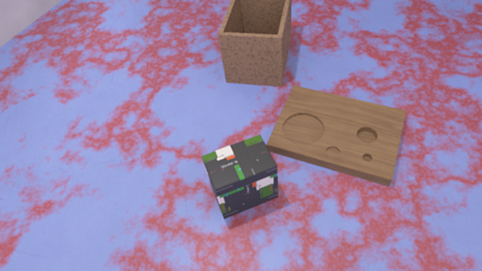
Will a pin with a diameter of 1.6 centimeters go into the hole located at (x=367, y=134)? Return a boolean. True
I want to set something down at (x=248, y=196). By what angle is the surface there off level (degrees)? 90
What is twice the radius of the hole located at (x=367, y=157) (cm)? 1.0
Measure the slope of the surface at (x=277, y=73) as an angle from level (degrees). 90
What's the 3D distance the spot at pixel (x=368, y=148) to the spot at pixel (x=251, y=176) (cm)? 14.7
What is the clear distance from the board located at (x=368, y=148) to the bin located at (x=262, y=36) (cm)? 1.8
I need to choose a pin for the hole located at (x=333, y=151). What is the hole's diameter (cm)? 1.6
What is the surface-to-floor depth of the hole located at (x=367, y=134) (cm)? 0.8
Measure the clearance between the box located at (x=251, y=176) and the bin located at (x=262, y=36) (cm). 13.1
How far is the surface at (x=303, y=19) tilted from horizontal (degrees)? 0
